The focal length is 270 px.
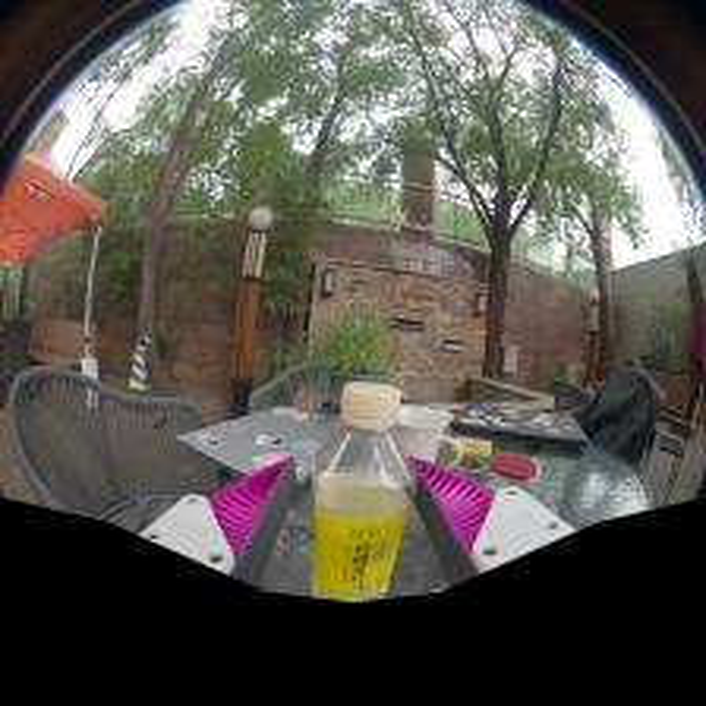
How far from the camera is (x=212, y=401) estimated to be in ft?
9.580

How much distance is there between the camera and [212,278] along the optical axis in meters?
2.783

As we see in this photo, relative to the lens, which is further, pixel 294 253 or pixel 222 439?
pixel 294 253

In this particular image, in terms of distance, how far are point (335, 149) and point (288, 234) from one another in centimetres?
162.1

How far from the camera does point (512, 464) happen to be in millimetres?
419

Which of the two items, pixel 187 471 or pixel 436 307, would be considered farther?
pixel 436 307

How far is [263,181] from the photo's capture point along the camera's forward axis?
2643mm

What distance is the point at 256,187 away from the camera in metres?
2.638

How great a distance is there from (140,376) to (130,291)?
1.072m

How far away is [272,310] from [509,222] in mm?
3699

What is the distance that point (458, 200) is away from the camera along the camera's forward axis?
3563 millimetres

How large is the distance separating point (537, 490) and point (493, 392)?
3.299m

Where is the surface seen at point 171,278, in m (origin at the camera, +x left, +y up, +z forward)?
(2.183, 0.866, 2.668)

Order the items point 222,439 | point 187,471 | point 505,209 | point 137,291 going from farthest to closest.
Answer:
1. point 505,209
2. point 137,291
3. point 187,471
4. point 222,439

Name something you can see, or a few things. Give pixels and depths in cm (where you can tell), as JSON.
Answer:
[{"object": "green potted plant", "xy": [354, 341], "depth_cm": 65.9}, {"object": "grey metal-mesh worktop", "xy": [294, 553]}, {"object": "brick wall", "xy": [442, 285], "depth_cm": 365.2}, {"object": "red-orange parasol", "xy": [42, 209]}, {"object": "clear plastic bottle", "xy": [360, 505]}, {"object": "grey mesh chair", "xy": [102, 442]}]

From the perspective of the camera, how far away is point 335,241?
335.0 cm

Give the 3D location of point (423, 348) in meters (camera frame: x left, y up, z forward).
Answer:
(-0.942, 0.044, 3.677)

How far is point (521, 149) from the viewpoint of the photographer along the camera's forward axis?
2913mm
